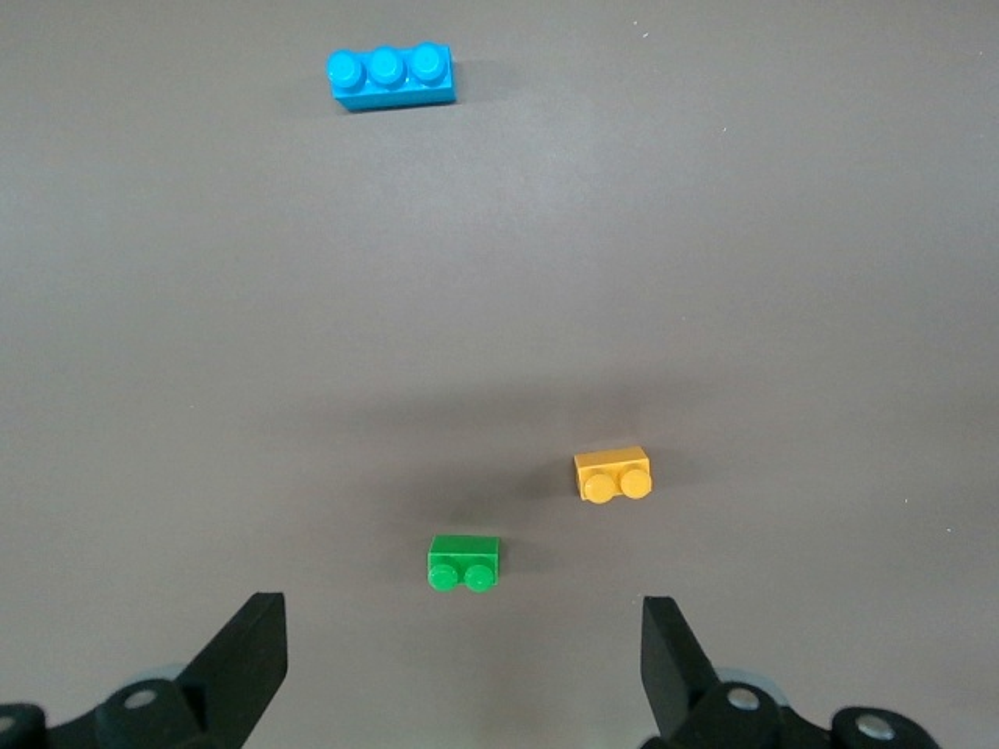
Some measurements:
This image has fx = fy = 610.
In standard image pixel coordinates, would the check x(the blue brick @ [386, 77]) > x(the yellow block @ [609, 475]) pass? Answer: no
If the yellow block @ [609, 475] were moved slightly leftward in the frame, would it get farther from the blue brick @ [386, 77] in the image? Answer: no
